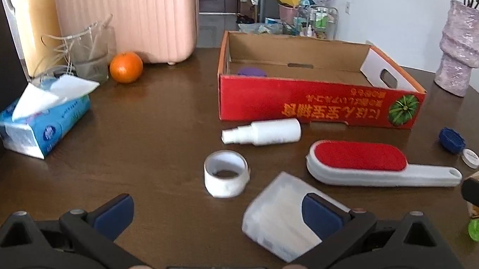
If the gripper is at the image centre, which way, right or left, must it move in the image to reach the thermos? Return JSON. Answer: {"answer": "left"}
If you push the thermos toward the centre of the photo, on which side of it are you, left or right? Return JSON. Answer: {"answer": "left"}
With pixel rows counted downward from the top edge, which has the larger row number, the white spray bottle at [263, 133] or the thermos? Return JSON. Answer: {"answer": "the white spray bottle"}
